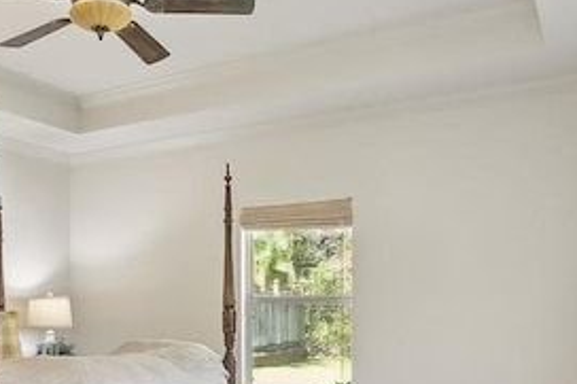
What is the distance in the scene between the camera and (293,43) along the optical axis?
15.0 feet

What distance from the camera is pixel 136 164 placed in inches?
234

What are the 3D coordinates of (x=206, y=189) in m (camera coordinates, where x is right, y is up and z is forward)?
(-0.67, 0.01, 5.64)

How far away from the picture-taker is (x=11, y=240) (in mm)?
5520

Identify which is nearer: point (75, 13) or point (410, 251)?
point (75, 13)

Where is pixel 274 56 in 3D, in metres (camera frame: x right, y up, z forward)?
(-0.12, 0.87, 4.74)

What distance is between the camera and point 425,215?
498 cm

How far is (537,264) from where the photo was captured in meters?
4.66

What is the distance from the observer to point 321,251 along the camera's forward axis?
5321 mm

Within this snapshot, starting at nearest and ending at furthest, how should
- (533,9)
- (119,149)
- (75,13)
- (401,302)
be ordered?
(75,13) → (533,9) → (401,302) → (119,149)

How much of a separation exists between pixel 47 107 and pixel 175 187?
1232mm

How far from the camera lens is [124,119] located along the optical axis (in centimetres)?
529

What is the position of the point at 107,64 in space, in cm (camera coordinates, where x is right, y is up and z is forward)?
(-123, 85, 468)

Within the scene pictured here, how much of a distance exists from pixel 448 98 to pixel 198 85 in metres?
1.67

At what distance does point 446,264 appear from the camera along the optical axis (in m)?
4.88

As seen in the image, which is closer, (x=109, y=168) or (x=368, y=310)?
(x=368, y=310)

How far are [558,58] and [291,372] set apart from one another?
106 inches

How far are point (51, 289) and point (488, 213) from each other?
3593 mm

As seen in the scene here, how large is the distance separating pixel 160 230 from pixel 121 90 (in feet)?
4.04

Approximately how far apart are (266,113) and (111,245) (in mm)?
1887

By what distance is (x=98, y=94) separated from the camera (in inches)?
208

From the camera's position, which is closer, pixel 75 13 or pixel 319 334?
pixel 75 13

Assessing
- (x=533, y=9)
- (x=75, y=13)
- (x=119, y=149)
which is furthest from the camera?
(x=119, y=149)
